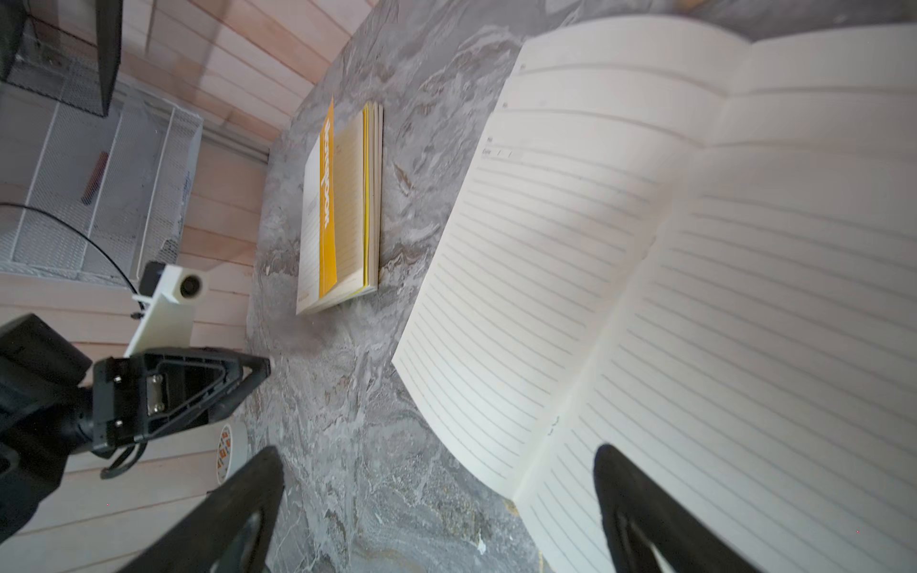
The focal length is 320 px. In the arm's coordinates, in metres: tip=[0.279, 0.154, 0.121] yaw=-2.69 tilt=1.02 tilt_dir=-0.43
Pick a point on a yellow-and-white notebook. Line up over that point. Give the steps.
Yellow-and-white notebook: at (342, 208)
Spot straight below the gripper: (593, 426)
Error right in the image ≈ -0.244 m
Error up in the image ≈ 0.192 m
Image right, in the arm's axes = (cos(yaw), sin(yaw)) = (cos(-2.69), sin(-2.69)) = (-0.900, -0.436)
Image up, in the arm's axes = (-sin(yaw), cos(yaw)) = (0.436, -0.900)
Move = error right * image right + error up * image up = -0.244 * (-0.900, -0.436) + 0.192 * (0.436, -0.900) = (0.303, -0.066) m
Target = tip + move = (0.279, 0.154) + (0.303, -0.066) = (0.582, 0.088) m
Distance to move = sqrt(0.303^2 + (-0.066)^2) = 0.310 m
Lined up already (within 0.02 m)? 0.310 >= 0.02, so no
